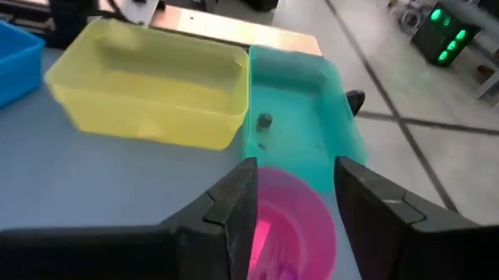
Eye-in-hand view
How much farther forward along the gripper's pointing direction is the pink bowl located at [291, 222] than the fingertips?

Around 0.130m.

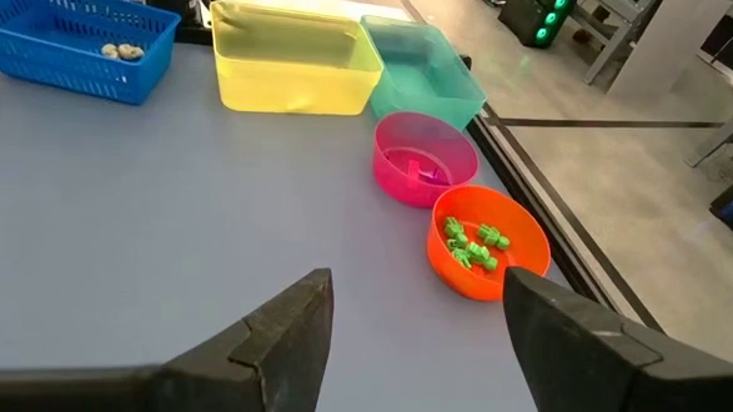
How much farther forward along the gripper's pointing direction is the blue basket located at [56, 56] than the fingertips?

Around 0.304m.

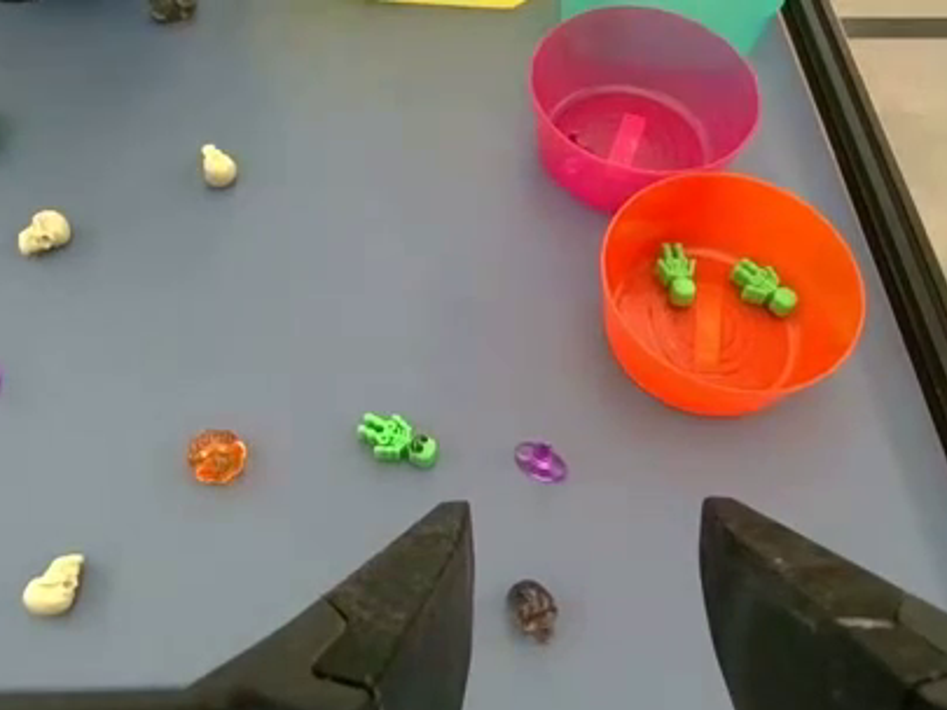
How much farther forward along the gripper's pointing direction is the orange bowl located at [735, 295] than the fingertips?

Around 0.281m.

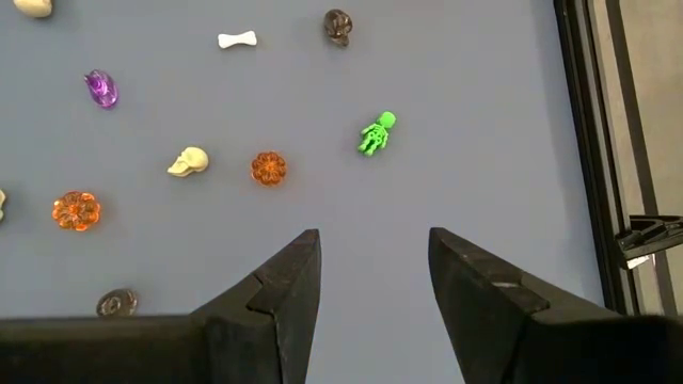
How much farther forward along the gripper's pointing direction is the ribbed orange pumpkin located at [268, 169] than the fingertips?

Around 0.125m.

